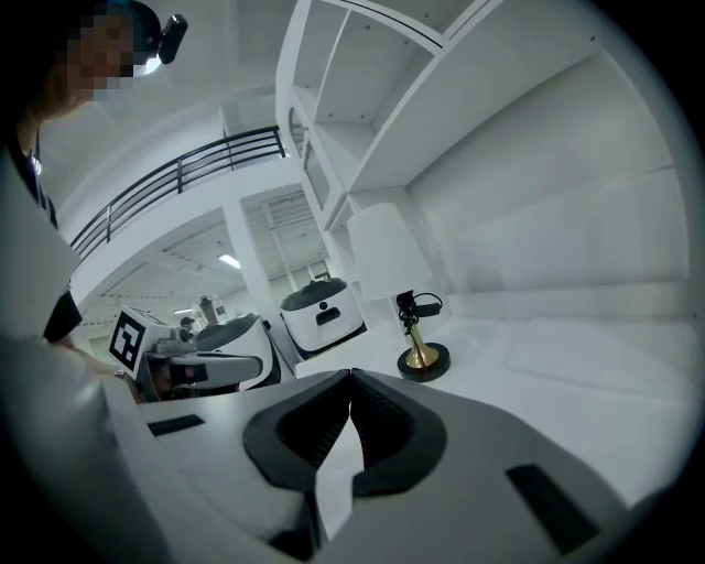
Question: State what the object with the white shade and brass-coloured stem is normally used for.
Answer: Lighting up a room

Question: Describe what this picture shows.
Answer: A fisheye view past a gripper's dark jaws shows a table lamp on a white surface under white shelving, with a person at the left and white-and-dark machines in the background.

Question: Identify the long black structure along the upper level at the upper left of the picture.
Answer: It is a black railing with horizontal bars.

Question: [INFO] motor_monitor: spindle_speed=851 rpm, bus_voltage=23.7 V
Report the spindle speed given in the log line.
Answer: The spindle speed is 851 rpm.

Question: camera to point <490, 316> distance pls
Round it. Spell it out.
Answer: Seventeen inches.

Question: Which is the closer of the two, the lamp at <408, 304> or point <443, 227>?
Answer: The lamp at <408, 304>.

